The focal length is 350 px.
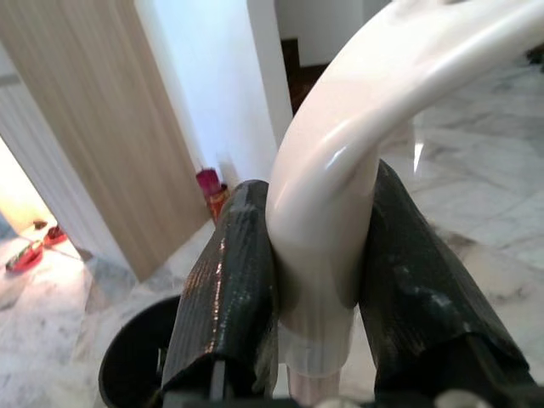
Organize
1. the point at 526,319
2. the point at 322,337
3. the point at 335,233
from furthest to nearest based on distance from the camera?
1. the point at 526,319
2. the point at 322,337
3. the point at 335,233

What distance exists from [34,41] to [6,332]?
1.013 meters

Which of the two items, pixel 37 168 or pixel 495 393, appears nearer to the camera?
pixel 495 393

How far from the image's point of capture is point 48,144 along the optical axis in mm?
1022

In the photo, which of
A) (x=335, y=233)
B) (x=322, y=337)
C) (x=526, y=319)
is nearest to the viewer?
(x=335, y=233)

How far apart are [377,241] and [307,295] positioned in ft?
0.066

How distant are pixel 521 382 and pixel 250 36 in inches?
41.71

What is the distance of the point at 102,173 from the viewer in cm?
111.2

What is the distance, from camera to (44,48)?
3.061 feet

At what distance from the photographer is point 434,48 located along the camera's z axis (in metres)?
0.077

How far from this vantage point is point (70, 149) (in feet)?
3.340

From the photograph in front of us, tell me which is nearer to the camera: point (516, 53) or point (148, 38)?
point (516, 53)

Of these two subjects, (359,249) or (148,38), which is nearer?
(359,249)

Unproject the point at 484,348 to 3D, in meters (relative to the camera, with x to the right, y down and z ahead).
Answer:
(0.046, 0.032, 0.074)

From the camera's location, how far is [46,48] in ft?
3.067

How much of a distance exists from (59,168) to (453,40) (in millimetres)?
1237

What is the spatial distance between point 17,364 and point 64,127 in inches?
30.60

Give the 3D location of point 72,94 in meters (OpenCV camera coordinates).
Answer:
(-0.585, -0.304, 1.002)

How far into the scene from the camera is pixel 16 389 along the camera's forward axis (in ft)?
3.370

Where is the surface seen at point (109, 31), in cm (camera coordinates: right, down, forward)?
(-50.8, -51.8, 106.4)

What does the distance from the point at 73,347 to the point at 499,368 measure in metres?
1.328

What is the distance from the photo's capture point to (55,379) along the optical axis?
102.5 cm

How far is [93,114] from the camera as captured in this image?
1.060 meters
